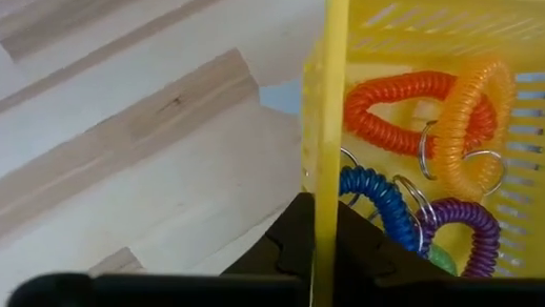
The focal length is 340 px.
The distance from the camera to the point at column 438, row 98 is 5.4 in.
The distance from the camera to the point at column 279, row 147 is 11.3 in.
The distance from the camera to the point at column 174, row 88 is 10.2 in.
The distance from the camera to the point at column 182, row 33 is 10.0 in.
